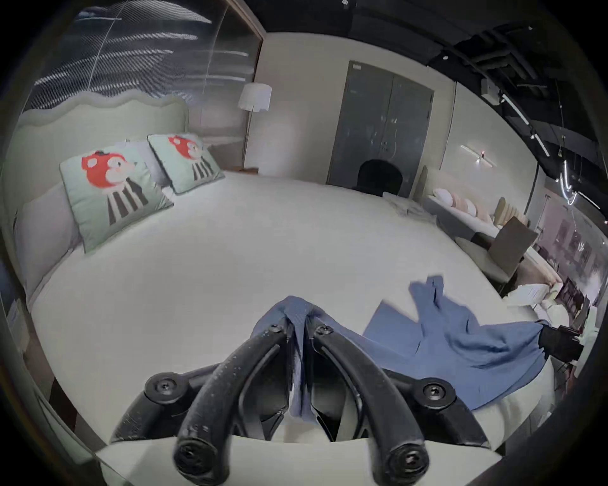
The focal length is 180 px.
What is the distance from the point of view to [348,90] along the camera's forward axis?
6.519 ft

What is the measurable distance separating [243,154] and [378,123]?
2113 mm

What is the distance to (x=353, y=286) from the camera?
398mm

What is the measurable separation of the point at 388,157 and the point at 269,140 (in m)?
1.90

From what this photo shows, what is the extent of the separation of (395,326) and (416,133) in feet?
10.31

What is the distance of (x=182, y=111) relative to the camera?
0.97 metres

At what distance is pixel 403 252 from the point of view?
575 mm

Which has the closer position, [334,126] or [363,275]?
[363,275]

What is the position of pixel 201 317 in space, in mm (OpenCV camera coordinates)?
(-181, 132, 265)

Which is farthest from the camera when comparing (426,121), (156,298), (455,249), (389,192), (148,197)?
(426,121)

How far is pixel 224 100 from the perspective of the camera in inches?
61.77

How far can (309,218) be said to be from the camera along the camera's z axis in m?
0.69

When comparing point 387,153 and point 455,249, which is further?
point 387,153

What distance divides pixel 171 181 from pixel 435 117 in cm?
356.1

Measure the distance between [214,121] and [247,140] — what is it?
916 millimetres

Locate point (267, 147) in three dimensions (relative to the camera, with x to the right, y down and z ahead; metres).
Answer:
(-0.575, -1.484, 2.526)

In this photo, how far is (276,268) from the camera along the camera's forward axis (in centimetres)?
41.2

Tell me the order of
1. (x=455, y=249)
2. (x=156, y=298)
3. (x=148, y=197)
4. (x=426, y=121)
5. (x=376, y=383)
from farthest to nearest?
(x=426, y=121)
(x=455, y=249)
(x=148, y=197)
(x=156, y=298)
(x=376, y=383)

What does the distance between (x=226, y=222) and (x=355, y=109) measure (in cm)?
269.1

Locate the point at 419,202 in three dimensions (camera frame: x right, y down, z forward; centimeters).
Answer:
(190.0, -67.5, 253.6)

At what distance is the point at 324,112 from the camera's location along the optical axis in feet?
7.23

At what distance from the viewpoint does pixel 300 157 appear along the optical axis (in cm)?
258.8

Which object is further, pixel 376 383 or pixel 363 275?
pixel 363 275
